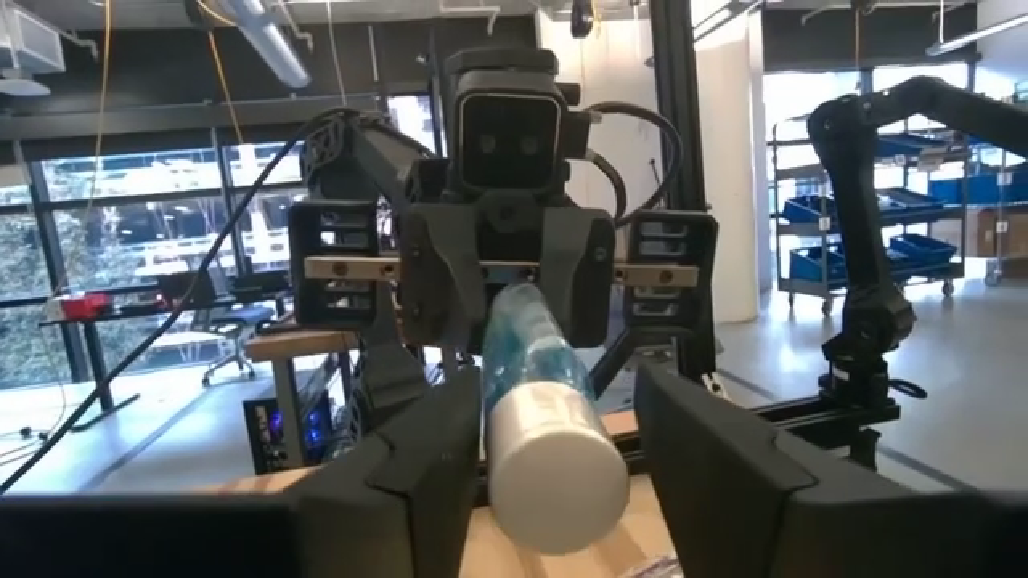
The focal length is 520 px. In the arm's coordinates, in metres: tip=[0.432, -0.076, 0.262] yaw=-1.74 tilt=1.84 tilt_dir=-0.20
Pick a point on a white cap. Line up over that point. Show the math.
White cap: pixel (558, 471)
Going straight down, the gripper lands at: (565, 384)
Error right in the image ≈ -0.005 m
Error up in the image ≈ -0.026 m
Image right, in the arm's axes = (cos(yaw), sin(yaw)) = (cos(-1.74), sin(-1.74)) = (-0.168, -0.986)
Image up, in the arm's axes = (-sin(yaw), cos(yaw)) = (0.986, -0.168)
Move = error right × image right + error up × image up = -0.005 × (-0.168, -0.986) + (-0.026) × (0.986, -0.168) = (-0.025, 0.009) m
New position = tip + move = (0.432, -0.076) + (-0.025, 0.009) = (0.407, -0.067) m
Length of the move = √((-0.025)² + 0.009²) = 0.027 m
Lined up before the move (within 0.02 m)? 0.027 ≥ 0.02, so no
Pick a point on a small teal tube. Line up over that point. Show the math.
Small teal tube: pixel (530, 355)
Going straight down, the gripper lands at: (565, 384)
Error right in the image ≈ -0.007 m
Error up in the image ≈ 0.002 m
Image right, in the arm's axes = (cos(yaw), sin(yaw)) = (cos(-1.74), sin(-1.74)) = (-0.168, -0.986)
Image up, in the arm's axes = (-sin(yaw), cos(yaw)) = (0.986, -0.168)
Move = error right × image right + error up × image up = -0.007 × (-0.168, -0.986) + 0.002 × (0.986, -0.168) = (0.003, 0.007) m
New position = tip + move = (0.432, -0.076) + (0.003, 0.007) = (0.435, -0.069) m
Length of the move = √(0.003² + 0.007²) = 0.008 m
Lined up before the move (within 0.02 m)? 0.008 < 0.02, so yes
